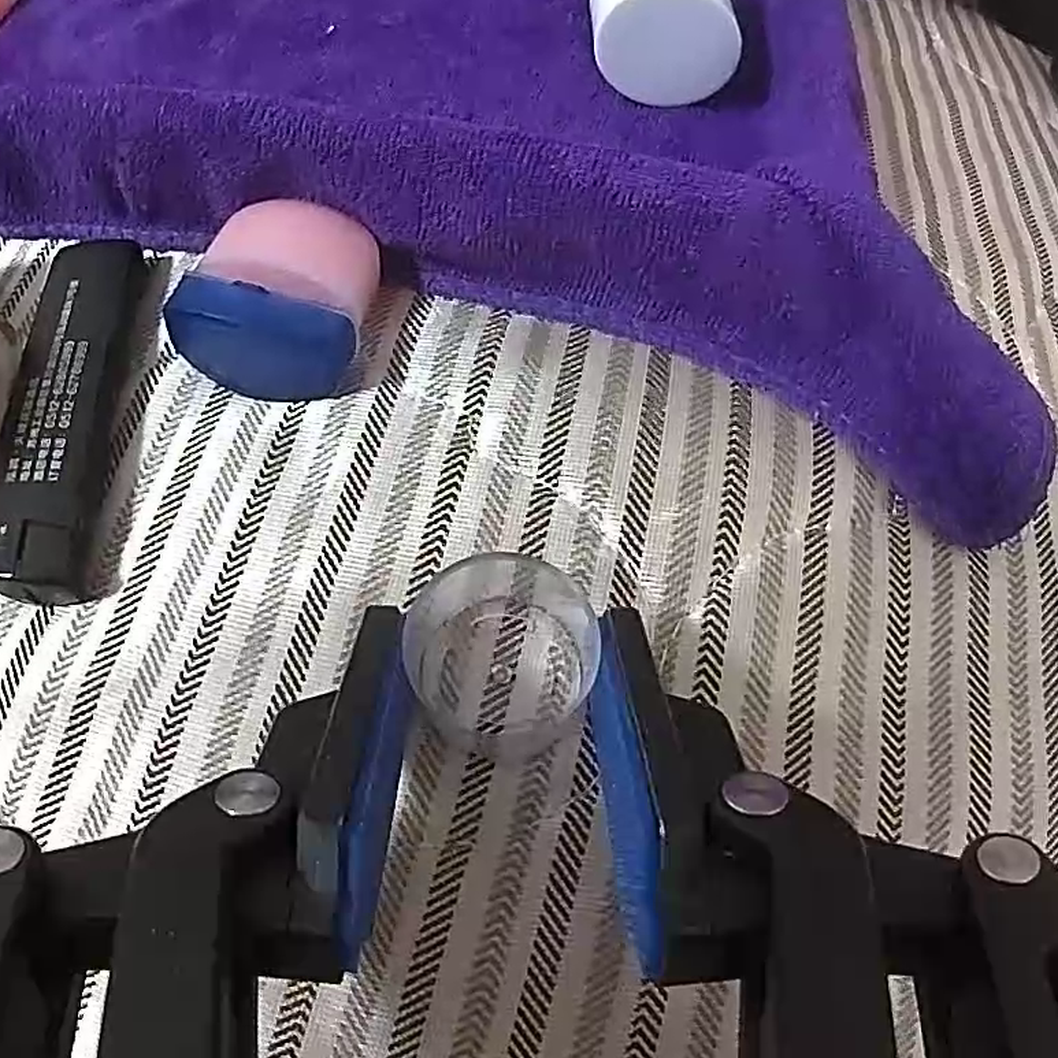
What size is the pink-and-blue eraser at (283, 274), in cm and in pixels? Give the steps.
Real size ≈ 3.9 cm
Edges: (234, 391), (315, 202)
Size in the image = √((315 − 234)² + (391 − 202)²) = 206 px
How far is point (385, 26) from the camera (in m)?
0.223
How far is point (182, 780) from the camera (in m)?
0.114
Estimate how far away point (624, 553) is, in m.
0.136
